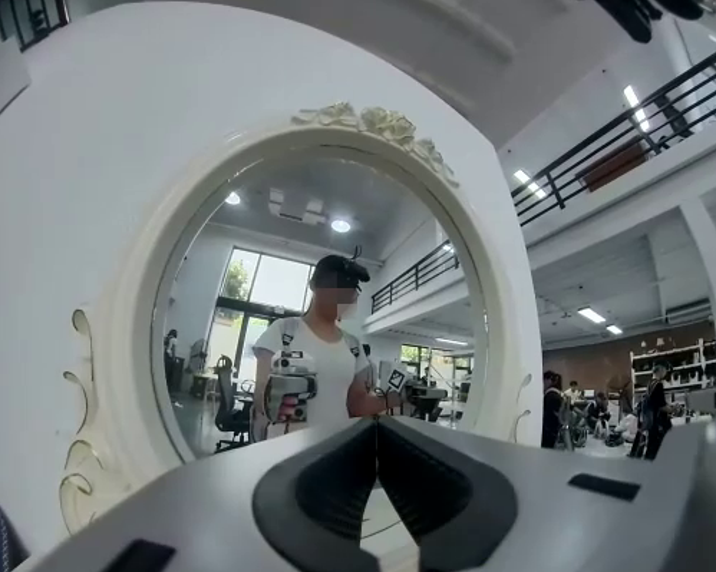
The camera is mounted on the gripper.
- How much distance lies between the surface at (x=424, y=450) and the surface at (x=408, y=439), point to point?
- approx. 1.0 centimeters
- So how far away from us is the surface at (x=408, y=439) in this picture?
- approx. 7.4 centimeters
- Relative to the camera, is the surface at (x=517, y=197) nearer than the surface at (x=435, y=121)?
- no
